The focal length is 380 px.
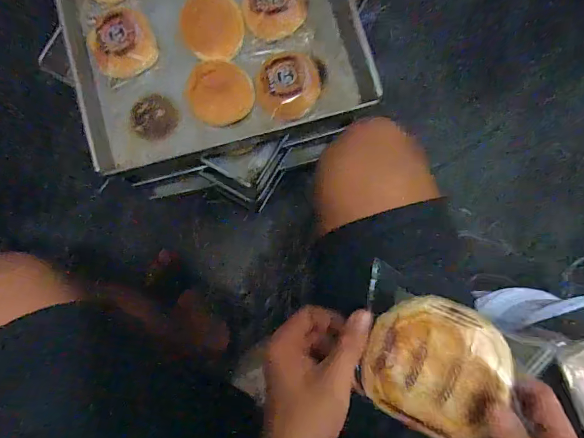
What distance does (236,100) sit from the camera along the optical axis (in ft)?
1.803

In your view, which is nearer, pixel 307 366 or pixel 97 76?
pixel 307 366

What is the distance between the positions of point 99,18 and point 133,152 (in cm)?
21.0

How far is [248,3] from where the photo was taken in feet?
1.885

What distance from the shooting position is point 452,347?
0.930 ft

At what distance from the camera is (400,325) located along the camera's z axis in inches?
11.65

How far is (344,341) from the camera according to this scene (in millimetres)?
310

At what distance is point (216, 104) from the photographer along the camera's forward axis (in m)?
0.541

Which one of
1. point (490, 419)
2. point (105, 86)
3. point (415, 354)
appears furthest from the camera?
point (105, 86)

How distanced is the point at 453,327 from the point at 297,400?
12.8 cm

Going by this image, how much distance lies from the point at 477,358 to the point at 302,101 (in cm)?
39.6

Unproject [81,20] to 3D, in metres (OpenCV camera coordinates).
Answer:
(-0.342, -0.322, 0.571)

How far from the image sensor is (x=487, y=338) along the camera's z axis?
11.14 inches

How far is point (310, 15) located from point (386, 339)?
52.6 cm

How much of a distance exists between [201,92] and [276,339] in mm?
369

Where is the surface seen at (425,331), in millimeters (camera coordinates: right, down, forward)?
(95, 81, 290)

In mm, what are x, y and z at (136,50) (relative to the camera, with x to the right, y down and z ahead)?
(-240, -260, 555)

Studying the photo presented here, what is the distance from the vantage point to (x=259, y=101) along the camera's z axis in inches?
22.02

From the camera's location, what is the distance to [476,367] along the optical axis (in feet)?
0.917

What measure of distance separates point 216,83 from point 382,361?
0.424 metres

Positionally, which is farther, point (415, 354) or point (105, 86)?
point (105, 86)

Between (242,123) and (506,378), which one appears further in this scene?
(242,123)

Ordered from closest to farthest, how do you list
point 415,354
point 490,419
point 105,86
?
point 490,419
point 415,354
point 105,86
